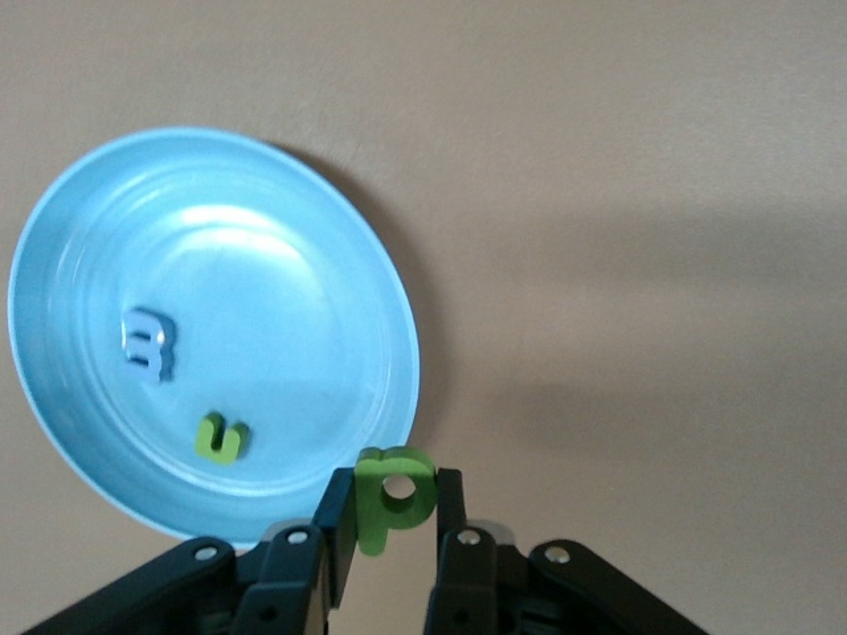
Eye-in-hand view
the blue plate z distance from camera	0.254 m
